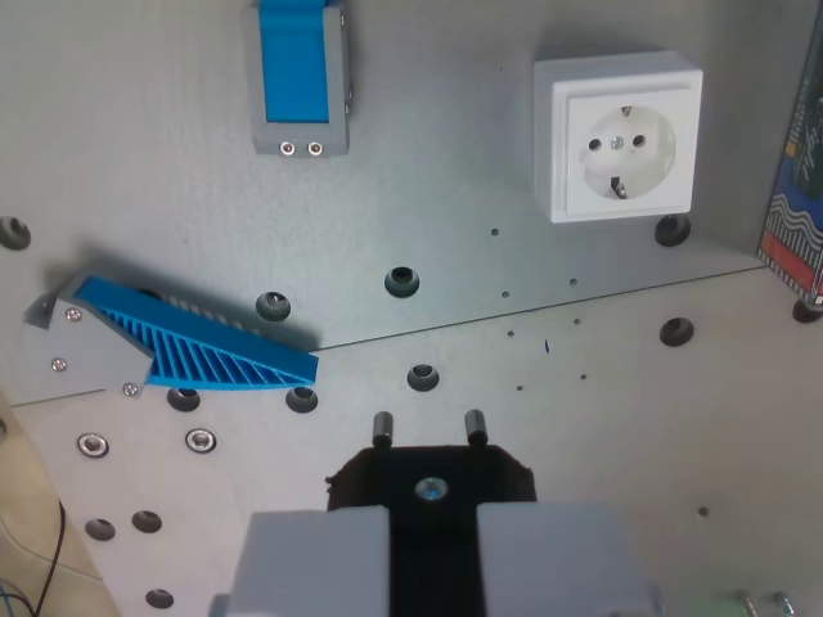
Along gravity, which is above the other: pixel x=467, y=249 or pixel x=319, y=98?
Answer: pixel x=319, y=98
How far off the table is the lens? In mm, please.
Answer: about 373 mm
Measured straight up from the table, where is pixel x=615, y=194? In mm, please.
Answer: about 45 mm
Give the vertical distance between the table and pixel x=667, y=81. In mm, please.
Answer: about 49 mm
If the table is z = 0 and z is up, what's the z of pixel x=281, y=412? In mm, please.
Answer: about 0 mm
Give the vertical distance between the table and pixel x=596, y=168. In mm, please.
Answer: about 34 mm
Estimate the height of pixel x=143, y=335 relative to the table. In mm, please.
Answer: about 33 mm
